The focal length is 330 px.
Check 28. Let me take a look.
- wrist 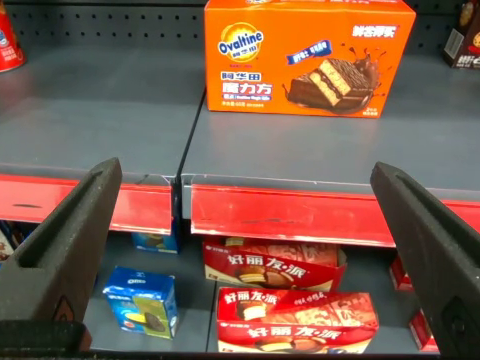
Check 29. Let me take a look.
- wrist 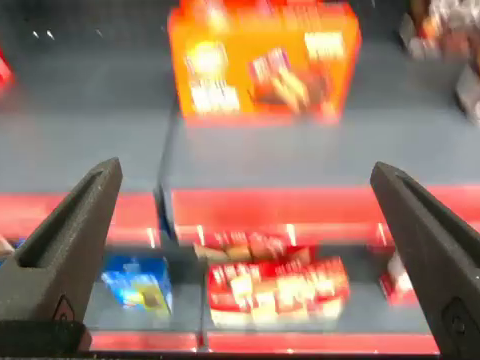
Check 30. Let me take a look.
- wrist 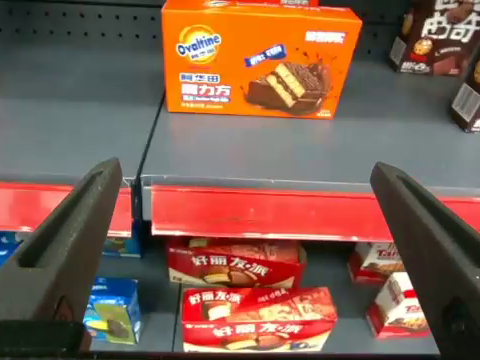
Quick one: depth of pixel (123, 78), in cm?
38.1
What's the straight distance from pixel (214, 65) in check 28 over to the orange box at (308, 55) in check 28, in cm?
8.2
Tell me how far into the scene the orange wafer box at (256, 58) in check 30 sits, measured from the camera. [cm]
29.0
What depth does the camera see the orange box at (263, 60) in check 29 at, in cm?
30.6
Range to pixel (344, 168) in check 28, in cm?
26.5
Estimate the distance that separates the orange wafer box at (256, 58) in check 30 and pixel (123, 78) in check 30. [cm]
17.7
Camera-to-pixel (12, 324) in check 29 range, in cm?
6.0
